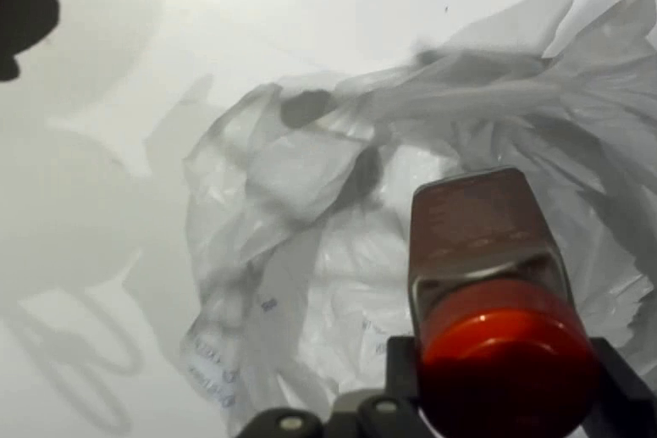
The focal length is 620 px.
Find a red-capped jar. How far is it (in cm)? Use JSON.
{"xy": [508, 360], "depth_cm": 15.1}
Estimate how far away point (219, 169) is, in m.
0.27
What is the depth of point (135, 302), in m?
0.38
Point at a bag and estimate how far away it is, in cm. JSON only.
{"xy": [309, 165], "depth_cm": 24.7}
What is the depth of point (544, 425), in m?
0.16
